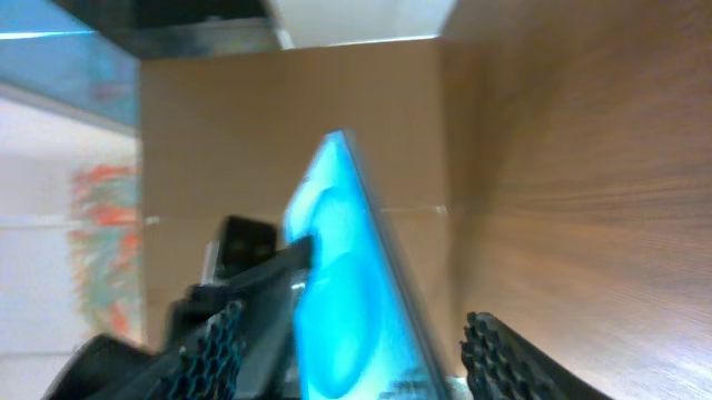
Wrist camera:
* **estimated 3D distance, the spot at x=672, y=303 to the spot at x=137, y=353:** 38 cm
* **estimated 3D distance, the spot at x=228, y=238 to the spot at x=35, y=136:** 172 cm
* **estimated 3D distance, the spot at x=633, y=222 to the spot at x=664, y=95:** 10 cm
* **less depth (the spot at x=664, y=95 vs the spot at x=35, y=136):** the spot at x=664, y=95
* **farther target (the spot at x=18, y=215, the spot at x=228, y=238):** the spot at x=18, y=215
* **range to the spot at x=137, y=353:** 24 cm
